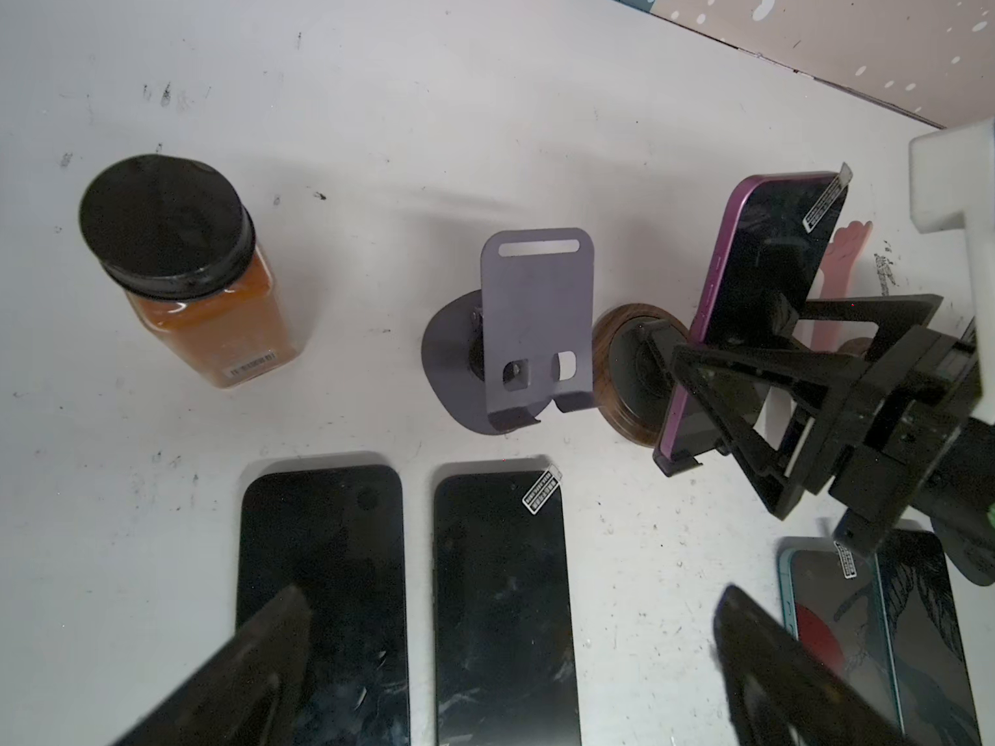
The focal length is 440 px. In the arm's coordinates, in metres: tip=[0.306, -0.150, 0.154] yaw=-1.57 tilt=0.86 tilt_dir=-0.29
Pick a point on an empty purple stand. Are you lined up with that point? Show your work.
Empty purple stand: pixel (535, 321)
Where the gripper would land if lowered vertically: (413, 561)
Gap right in the image ≈ 0.041 m
Gap up in the image ≈ 0.100 m
Image right, in the arm's axes = (cos(yaw), sin(yaw)) = (cos(-1.57), sin(-1.57)) = (0.001, -1.000)
Image up, in the arm's axes = (-sin(yaw), cos(yaw)) = (1.000, 0.001)
Move = gap right × image right + gap up × image up = 0.041 × (0.001, -1.000) + 0.100 × (1.000, 0.001) = (0.100, -0.041) m
Target = tip + move = (0.306, -0.150) + (0.100, -0.041) = (0.406, -0.191) m
Length of the move = √(0.100² + (-0.041)²) = 0.108 m
Lined up (within 0.02 m)? 0.108 ≥ 0.02, so no
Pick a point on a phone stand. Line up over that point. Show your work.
Phone stand: pixel (612, 374)
Where the gripper would land if lowered vertically: (413, 561)
Gap right in the image ≈ 0.117 m
Gap up in the image ≈ 0.100 m
Image right, in the arm's axes = (cos(yaw), sin(yaw)) = (cos(-1.57), sin(-1.57)) = (0.001, -1.000)
Image up, in the arm's axes = (-sin(yaw), cos(yaw)) = (1.000, 0.001)
Move = gap right × image right + gap up × image up = 0.117 × (0.001, -1.000) + 0.100 × (1.000, 0.001) = (0.100, -0.117) m
Target = tip + move = (0.306, -0.150) + (0.100, -0.117) = (0.406, -0.267) m
Length of the move = √(0.100² + (-0.117)²) = 0.154 m
Lined up to begin with (within 0.02 m)? 0.154 ≥ 0.02, so no
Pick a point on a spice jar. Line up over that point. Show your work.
Spice jar: pixel (191, 280)
Where the gripper would land if lowered vertically: (413, 561)
Gap right in the image ≈ -0.085 m
Gap up in the image ≈ 0.083 m
Image right, in the arm's axes = (cos(yaw), sin(yaw)) = (cos(-1.57), sin(-1.57)) = (0.001, -1.000)
Image up, in the arm's axes = (-sin(yaw), cos(yaw)) = (1.000, 0.001)
Move = gap right × image right + gap up × image up = -0.085 × (0.001, -1.000) + 0.083 × (1.000, 0.001) = (0.083, 0.085) m
Target = tip + move = (0.306, -0.150) + (0.083, 0.085) = (0.389, -0.065) m
Length of the move = √(0.083² + 0.085²) = 0.119 m
Lined up to begin with (within 0.02 m)? 0.119 ≥ 0.02, so no
